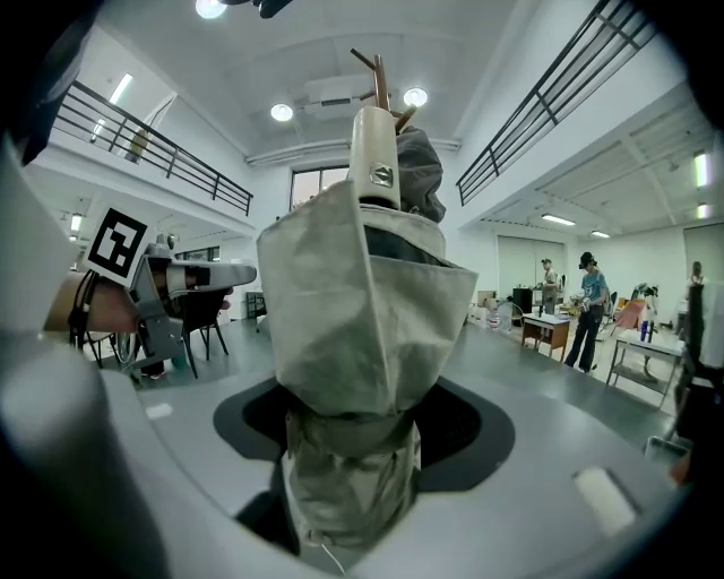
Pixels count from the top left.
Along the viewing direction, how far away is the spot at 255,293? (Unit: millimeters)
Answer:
About 4051 millimeters.
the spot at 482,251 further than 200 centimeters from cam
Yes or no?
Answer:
Yes.
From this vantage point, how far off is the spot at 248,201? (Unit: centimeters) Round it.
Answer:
Roughly 407 centimeters from the viewpoint.
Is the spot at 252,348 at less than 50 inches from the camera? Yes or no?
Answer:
No.
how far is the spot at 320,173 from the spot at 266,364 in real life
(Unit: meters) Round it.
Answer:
About 4.80 meters.
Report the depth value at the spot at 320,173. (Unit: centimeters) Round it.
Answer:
Looks like 431 centimeters.
